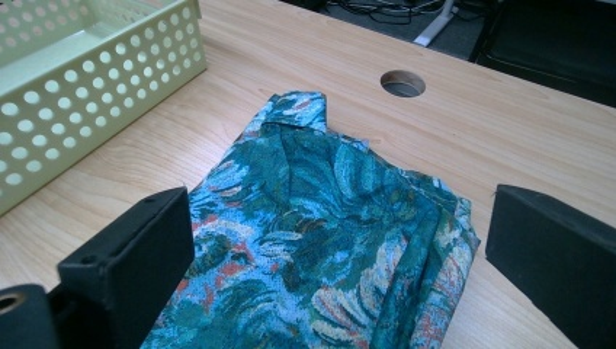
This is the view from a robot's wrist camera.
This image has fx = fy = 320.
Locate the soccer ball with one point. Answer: Soccer ball not found
